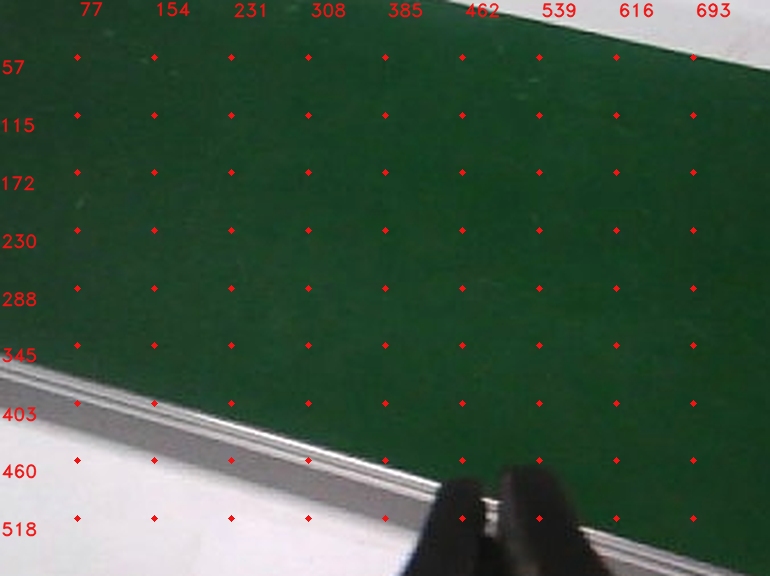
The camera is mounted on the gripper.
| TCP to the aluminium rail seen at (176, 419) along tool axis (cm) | 16.4 |
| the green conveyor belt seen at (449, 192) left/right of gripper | left |
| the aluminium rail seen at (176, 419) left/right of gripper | left |
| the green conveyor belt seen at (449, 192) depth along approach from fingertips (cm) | 20.5 |
